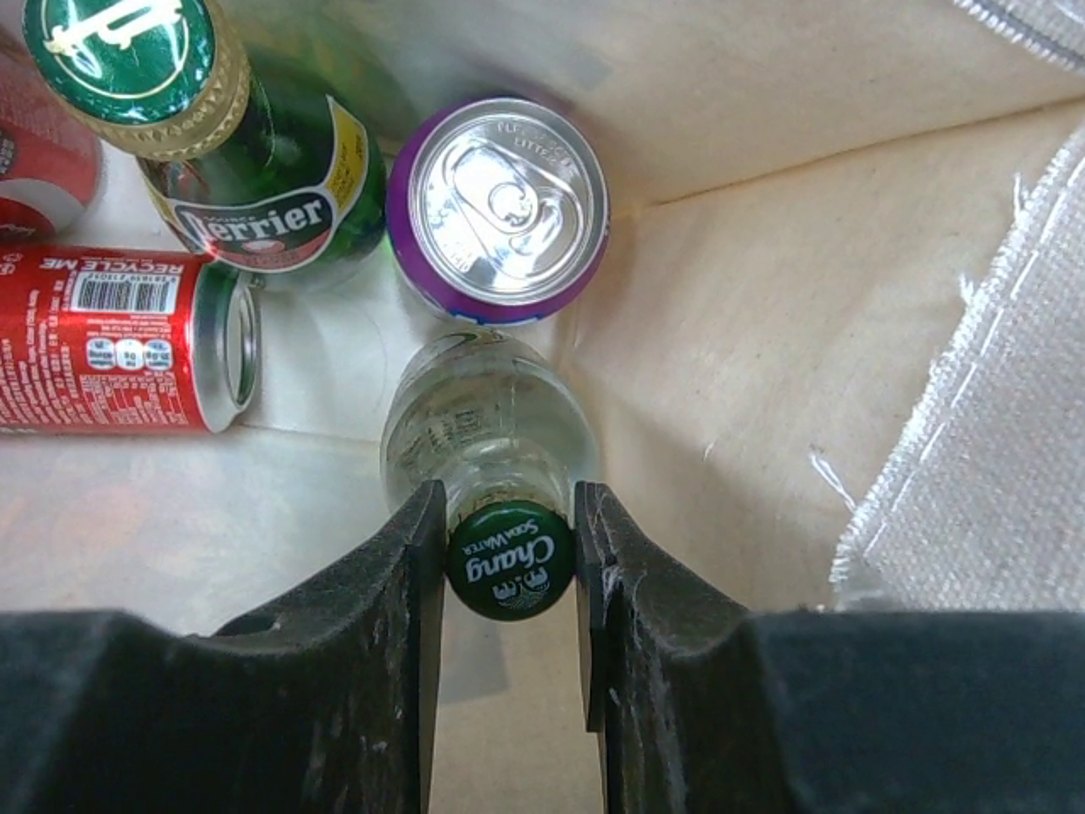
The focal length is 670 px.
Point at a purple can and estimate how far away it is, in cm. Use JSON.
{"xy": [497, 207], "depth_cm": 17.6}
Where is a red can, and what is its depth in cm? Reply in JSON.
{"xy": [127, 336], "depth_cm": 20.8}
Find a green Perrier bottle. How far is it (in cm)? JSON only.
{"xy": [255, 170], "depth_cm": 14.3}
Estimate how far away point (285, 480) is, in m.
0.274
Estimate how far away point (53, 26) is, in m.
0.090
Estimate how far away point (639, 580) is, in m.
0.090
